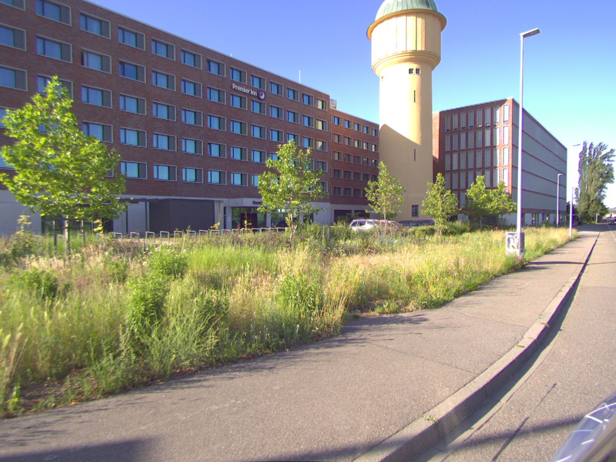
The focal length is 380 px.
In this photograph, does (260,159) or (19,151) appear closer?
(19,151)

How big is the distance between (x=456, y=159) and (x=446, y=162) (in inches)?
74.7

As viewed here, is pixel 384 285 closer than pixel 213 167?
Yes

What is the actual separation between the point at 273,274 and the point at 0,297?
4.59m

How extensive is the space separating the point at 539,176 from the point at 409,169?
124 feet

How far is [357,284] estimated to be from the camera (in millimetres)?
6784

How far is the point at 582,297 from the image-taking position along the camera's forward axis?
8.60m

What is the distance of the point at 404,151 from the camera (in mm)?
60361

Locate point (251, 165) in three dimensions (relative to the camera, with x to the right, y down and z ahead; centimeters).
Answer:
(-707, -779, 4697)

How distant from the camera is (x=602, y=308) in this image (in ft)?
24.6

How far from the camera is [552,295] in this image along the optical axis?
333 inches

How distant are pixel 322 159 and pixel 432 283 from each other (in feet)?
166

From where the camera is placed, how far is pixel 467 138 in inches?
2695

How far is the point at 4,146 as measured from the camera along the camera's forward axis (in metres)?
10.2

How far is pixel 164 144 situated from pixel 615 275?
37.0m

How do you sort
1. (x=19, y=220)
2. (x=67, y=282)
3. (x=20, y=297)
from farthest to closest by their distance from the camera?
(x=19, y=220) → (x=67, y=282) → (x=20, y=297)

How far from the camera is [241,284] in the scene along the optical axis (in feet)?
21.6

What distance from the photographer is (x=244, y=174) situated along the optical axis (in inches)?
1819

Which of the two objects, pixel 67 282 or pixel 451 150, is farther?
pixel 451 150

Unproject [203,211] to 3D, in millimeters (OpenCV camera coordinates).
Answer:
(-9241, -1694, 33209)

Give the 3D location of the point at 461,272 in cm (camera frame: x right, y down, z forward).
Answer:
(417, 107, 1066)

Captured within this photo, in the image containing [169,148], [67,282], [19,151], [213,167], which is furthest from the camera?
[213,167]

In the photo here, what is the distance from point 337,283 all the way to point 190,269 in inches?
116
